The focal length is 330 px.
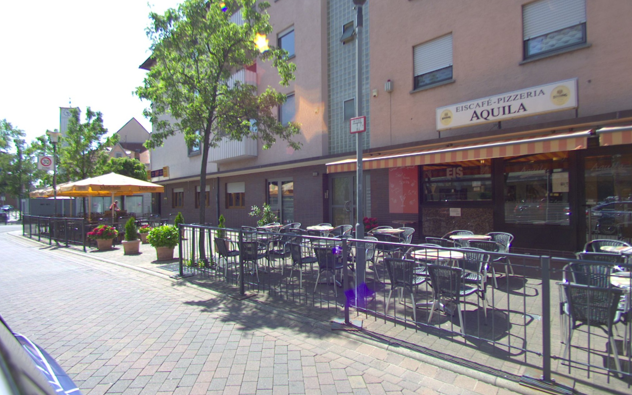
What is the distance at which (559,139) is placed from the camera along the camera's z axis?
5940mm

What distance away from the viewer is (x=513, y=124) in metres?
8.21

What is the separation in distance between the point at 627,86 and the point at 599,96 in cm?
44

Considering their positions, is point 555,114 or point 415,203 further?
point 415,203

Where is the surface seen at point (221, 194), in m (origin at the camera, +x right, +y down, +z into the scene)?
(-5.18, -0.15, 18.32)

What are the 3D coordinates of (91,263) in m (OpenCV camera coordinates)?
(-5.66, 1.62, 8.33)

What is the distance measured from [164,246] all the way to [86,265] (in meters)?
1.84

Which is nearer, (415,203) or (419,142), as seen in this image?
(419,142)

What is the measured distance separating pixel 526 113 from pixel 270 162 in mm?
10243

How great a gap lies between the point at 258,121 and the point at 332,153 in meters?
4.48

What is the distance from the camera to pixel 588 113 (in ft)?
23.6

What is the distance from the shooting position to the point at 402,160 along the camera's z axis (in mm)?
8006

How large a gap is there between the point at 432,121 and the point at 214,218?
13.4m

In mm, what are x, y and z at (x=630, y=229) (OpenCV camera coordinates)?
(7244, 719, 7846)

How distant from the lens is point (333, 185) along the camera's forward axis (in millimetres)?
13195

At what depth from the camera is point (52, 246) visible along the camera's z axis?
12006 millimetres

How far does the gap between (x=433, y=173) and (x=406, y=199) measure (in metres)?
1.06

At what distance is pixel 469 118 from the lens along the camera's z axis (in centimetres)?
830

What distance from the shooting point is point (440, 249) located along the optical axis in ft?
29.2

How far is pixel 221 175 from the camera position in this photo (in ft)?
58.3

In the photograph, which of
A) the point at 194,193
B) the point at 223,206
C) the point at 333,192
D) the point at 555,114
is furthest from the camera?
the point at 194,193

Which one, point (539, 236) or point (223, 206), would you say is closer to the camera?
point (539, 236)

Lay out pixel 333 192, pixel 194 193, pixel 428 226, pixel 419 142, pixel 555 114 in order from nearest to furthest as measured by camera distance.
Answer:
1. pixel 555 114
2. pixel 419 142
3. pixel 428 226
4. pixel 333 192
5. pixel 194 193
